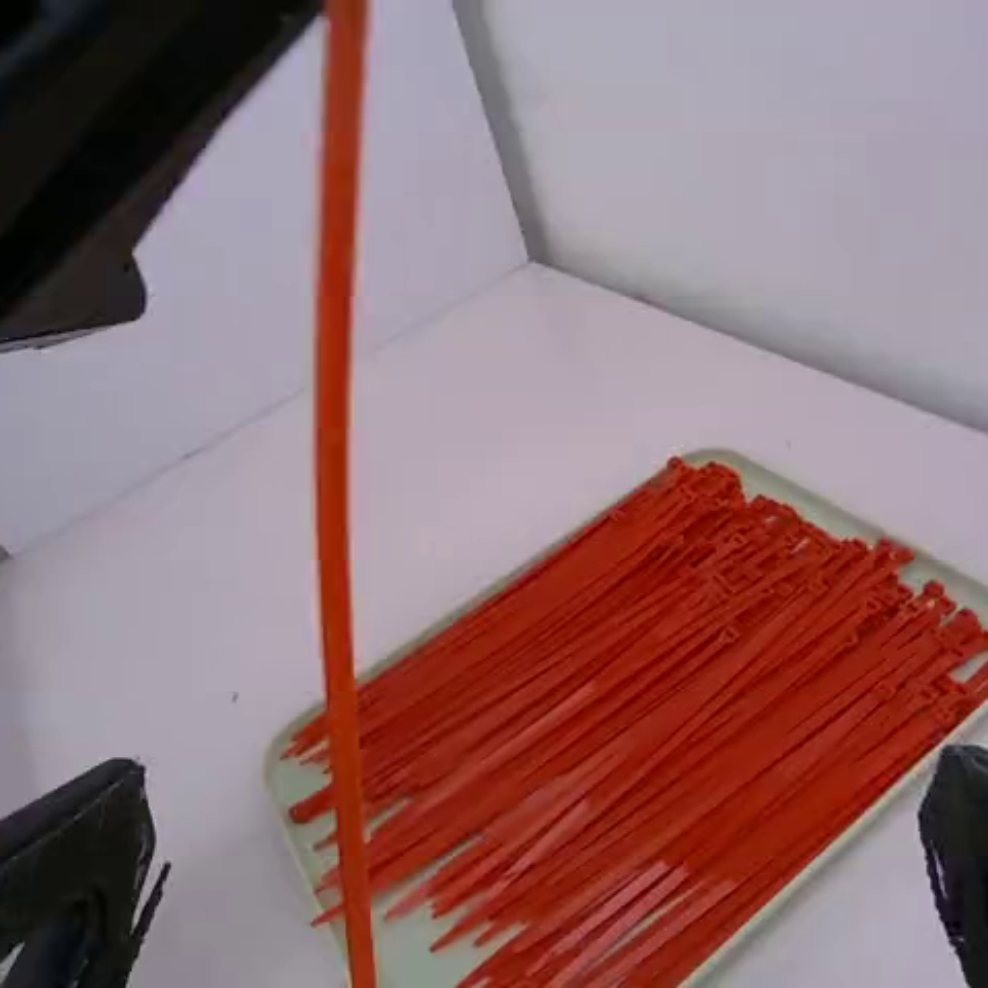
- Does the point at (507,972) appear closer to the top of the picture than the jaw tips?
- no
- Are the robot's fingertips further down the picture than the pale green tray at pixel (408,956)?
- no
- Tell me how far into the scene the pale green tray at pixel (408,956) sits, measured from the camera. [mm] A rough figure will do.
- 379 millimetres
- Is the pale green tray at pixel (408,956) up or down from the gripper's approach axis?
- down
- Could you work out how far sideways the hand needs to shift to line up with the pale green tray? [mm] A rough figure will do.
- 63 millimetres left
